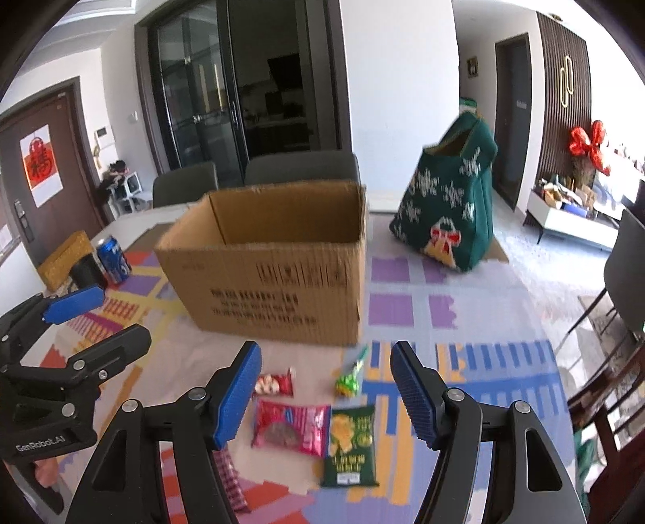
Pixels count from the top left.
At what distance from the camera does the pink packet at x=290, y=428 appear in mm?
206 millimetres
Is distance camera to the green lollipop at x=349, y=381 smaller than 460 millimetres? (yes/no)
Yes
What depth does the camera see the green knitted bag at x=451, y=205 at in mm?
319 millimetres
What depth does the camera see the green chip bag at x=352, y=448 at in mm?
189 millimetres
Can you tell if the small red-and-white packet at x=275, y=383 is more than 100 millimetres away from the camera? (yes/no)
Yes
